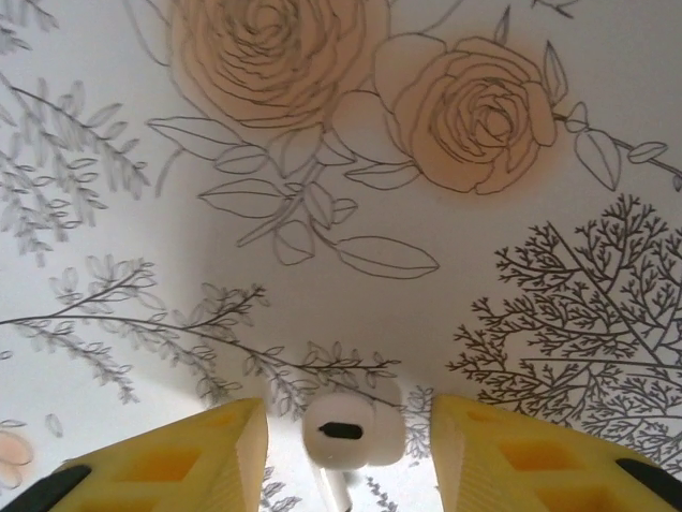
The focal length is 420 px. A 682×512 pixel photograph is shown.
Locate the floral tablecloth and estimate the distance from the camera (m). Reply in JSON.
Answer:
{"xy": [320, 160], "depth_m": 0.081}

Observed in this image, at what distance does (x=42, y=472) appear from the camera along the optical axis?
11.6cm

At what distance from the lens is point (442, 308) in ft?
0.281

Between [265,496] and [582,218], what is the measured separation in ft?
0.322

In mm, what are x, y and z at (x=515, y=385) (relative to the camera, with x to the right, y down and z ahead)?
(37, 27, 88)

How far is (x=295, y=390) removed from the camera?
9.6cm

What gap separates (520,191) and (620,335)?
3.6cm

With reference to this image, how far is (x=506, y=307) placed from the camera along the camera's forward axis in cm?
8.4

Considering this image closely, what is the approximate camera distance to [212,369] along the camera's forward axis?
9.8 centimetres

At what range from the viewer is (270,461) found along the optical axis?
103 millimetres

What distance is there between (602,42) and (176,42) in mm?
76

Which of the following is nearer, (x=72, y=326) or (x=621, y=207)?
(x=621, y=207)

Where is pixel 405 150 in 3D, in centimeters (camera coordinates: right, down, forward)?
(1.2, -2.0, 7.8)

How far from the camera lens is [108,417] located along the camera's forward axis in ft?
0.350

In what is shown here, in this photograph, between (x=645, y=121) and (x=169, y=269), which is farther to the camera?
(x=169, y=269)

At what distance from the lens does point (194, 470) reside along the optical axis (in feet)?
0.207

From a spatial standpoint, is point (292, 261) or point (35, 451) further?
point (35, 451)

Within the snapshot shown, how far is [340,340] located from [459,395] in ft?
0.092
